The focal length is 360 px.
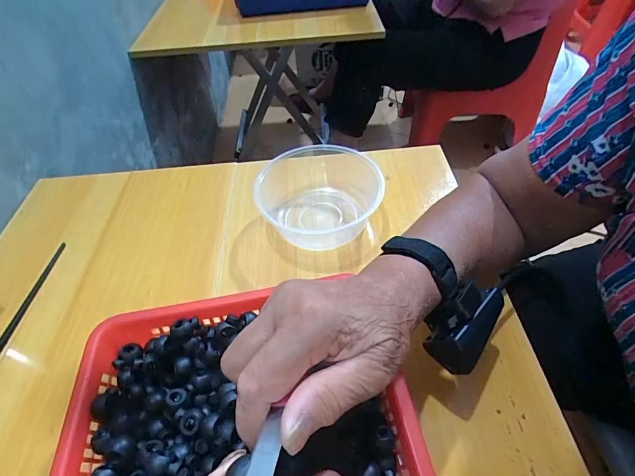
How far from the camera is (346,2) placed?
894mm

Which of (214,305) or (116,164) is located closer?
(214,305)

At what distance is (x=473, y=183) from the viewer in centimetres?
35.4

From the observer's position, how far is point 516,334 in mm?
324

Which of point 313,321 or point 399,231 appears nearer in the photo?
point 313,321

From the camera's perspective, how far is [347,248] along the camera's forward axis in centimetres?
40.3

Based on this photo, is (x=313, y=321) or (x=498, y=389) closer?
(x=313, y=321)

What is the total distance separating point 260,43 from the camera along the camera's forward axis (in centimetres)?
81.0

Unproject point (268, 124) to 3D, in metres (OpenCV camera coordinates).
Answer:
(-0.199, -0.461, 1.454)

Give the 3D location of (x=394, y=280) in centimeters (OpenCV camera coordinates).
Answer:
(5.1, 2.8, 23.5)

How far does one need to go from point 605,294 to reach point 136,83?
0.941 metres

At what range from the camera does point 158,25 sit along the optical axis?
915 millimetres

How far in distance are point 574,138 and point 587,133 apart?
0.011 m

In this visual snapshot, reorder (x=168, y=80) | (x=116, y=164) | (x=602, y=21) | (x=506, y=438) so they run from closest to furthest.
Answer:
(x=506, y=438), (x=116, y=164), (x=168, y=80), (x=602, y=21)

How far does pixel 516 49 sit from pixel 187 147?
38.60 inches

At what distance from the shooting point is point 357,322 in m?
0.185

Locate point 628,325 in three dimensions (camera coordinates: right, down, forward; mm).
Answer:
(226, 63, 259)

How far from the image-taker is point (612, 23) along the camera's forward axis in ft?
4.595

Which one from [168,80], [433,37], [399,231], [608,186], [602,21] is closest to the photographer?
[608,186]

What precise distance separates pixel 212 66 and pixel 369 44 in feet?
2.611

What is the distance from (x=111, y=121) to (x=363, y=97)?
64.1 cm

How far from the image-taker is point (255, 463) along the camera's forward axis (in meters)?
0.153

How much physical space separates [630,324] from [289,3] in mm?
918
